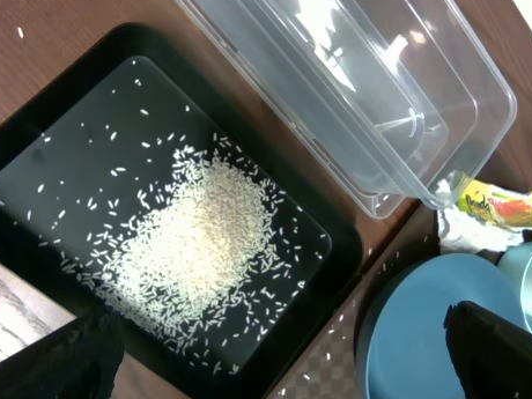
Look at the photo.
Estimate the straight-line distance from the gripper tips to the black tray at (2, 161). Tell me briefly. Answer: Approximately 0.268 m.
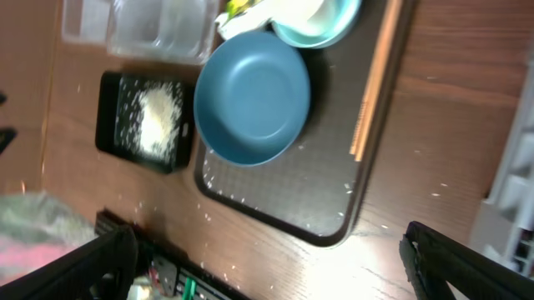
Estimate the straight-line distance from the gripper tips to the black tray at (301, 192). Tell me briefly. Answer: Approximately 0.328 m.
